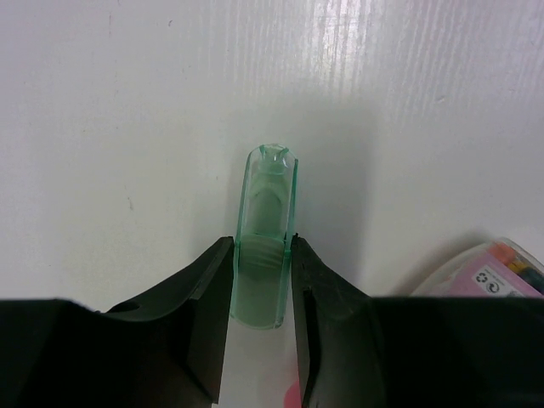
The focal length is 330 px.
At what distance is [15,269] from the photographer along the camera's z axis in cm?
17.8

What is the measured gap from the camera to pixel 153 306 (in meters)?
0.074

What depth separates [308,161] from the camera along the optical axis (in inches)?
5.68

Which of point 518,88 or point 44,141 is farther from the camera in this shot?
point 44,141

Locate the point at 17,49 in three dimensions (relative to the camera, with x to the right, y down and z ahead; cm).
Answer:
(-11.5, -6.9, 14.7)

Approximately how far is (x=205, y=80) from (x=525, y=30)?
0.409 feet

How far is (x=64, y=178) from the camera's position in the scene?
16.1 cm

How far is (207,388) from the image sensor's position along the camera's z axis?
8.6 centimetres

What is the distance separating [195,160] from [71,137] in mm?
61

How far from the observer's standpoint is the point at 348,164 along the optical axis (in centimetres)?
14.3

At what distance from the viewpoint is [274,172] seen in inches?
5.60

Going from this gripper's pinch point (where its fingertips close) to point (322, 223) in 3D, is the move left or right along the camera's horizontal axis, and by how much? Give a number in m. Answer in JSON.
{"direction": "right", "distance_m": 0.028}

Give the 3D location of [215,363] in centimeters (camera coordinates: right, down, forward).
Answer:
(-1.7, 4.6, 9.6)

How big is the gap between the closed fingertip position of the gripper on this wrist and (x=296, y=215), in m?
0.021

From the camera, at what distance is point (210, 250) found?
0.125 metres

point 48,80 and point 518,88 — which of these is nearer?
point 518,88

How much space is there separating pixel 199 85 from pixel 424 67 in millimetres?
92

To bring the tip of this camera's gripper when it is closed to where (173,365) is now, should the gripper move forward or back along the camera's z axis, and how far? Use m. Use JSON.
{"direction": "back", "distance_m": 0.089}

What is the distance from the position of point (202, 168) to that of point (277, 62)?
0.183ft

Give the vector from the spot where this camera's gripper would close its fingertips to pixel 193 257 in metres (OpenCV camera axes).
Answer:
(-0.033, 0.007, 0.014)

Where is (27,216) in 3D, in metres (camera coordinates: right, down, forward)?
(-0.127, 0.006, 0.169)

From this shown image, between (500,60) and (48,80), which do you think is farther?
(48,80)

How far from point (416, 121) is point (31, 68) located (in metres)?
0.170

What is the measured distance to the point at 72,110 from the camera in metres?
0.151

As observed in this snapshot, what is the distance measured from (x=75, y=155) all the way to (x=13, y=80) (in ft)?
0.139
